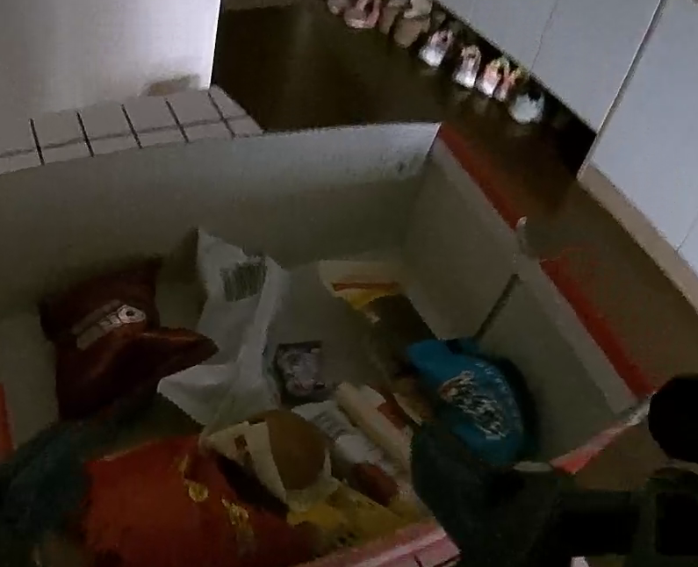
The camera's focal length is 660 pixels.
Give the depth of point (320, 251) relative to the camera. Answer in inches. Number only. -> 16.8
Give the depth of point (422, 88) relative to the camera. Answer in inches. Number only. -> 87.2
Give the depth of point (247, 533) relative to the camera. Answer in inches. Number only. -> 9.6
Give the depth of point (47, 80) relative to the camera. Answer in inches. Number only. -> 43.2
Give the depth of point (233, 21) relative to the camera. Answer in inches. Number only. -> 88.6
